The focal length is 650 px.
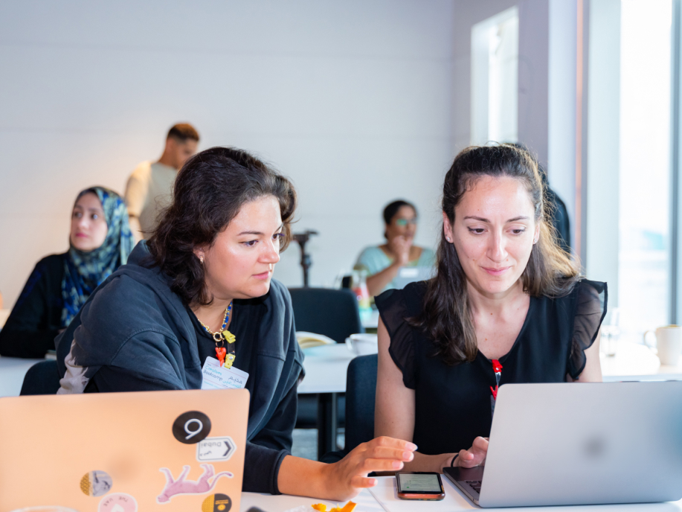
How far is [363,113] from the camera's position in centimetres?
536

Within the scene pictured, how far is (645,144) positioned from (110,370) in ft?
10.3

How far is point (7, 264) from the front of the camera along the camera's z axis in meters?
4.89

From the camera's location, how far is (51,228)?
4.93 meters

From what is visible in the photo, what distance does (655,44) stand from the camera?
3.37 meters

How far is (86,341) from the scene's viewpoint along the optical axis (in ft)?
4.42

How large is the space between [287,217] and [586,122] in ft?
8.42

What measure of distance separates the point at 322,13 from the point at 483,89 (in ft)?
4.73

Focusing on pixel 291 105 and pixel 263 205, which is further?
pixel 291 105

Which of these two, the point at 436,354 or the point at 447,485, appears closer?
the point at 447,485

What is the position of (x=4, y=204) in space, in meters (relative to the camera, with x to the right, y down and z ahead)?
(-2.54, -0.39, 4.87)

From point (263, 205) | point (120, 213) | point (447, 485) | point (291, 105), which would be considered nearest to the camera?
point (447, 485)

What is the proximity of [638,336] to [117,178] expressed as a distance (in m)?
3.84

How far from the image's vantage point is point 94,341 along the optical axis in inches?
52.4

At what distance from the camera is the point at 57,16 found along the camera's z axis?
4.84 m

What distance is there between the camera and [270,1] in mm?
5126

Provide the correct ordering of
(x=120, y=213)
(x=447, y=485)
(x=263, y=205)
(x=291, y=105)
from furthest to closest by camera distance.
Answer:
(x=291, y=105)
(x=120, y=213)
(x=263, y=205)
(x=447, y=485)

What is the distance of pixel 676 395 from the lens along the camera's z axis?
1.00 meters

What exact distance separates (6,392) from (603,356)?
200 cm

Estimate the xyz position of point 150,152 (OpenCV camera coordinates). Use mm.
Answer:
(-1487, -810, 5042)

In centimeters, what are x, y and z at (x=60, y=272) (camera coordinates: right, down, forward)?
(-113, 7, 260)

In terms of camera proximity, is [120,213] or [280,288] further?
[120,213]

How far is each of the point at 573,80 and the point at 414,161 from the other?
1.90 metres
